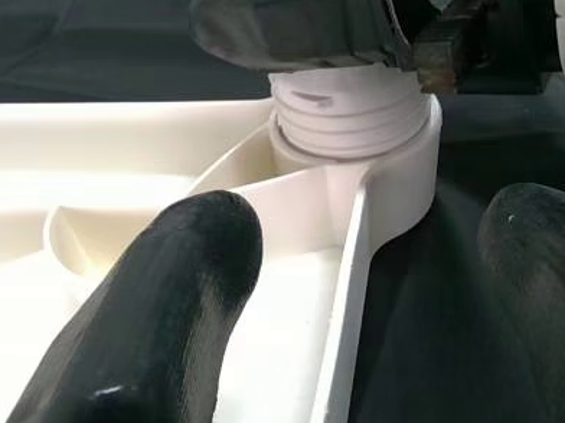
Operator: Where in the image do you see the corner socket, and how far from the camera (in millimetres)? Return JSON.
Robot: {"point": [394, 176], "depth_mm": 171}
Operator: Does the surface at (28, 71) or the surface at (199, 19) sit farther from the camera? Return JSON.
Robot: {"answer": "surface at (28, 71)"}
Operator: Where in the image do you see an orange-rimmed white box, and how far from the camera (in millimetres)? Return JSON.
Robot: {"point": null, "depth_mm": null}
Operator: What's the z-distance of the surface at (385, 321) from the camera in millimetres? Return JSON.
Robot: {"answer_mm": 164}
